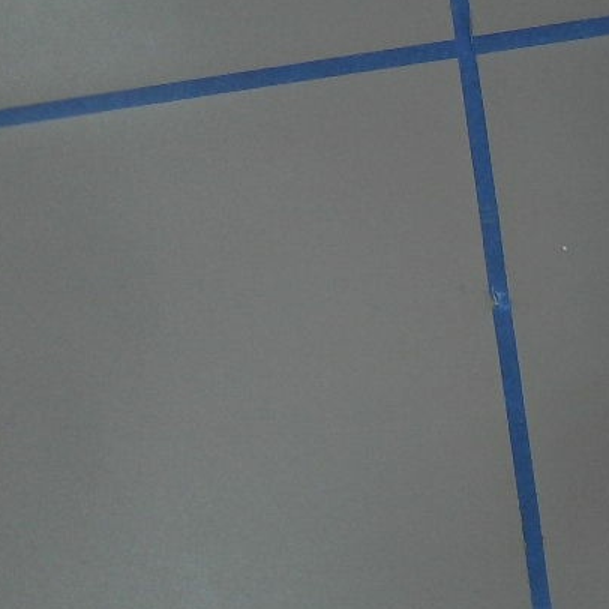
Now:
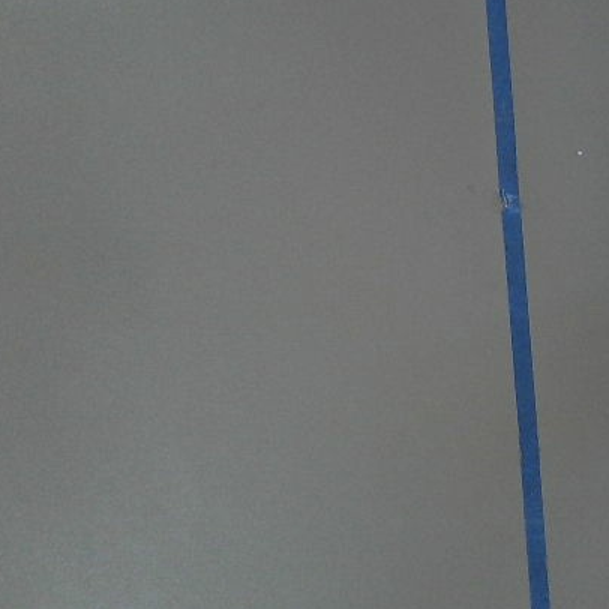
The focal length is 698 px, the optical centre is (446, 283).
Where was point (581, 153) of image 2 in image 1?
[566, 249]
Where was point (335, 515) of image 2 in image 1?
out of view
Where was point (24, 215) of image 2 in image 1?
[46, 339]
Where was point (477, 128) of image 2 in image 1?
[464, 231]
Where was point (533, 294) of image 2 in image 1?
[528, 387]
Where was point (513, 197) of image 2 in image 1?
[503, 294]
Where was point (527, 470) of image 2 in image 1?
[533, 558]
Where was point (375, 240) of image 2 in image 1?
[373, 344]
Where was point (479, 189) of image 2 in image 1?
[469, 289]
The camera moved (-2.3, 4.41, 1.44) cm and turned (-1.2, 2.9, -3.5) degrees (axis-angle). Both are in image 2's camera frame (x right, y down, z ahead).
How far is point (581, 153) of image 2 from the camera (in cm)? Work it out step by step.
Match in image 1: (566, 249)
Lens distortion: small
With the camera's turn undone = (566, 249) rotated by (1.2, -2.9, 3.5) degrees = (532, 241)
Shift in y = 241 - 153 = 88 px
Pixels from centre = 241 - 283 = -42 px
Depth = (focal length · move down - pixels from centre · move ahead) / shift = (698 · 4.41 - (-42) · 1.44) / 88 = (3078.18 - (-60.48)) / 88 = 3138.66 / 88 = 35.7 cm
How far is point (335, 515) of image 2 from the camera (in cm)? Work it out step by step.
Match in image 1: out of view, so can't triangulate
Depth by eye ≈ 36.4 cm
